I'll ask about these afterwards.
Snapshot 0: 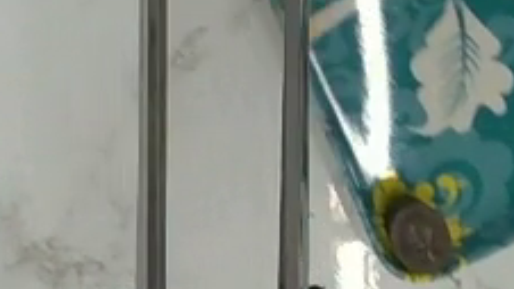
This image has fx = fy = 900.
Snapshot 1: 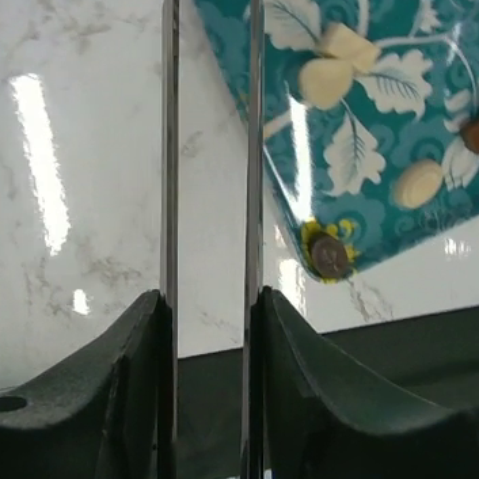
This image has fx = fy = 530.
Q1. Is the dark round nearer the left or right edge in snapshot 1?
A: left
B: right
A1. B: right

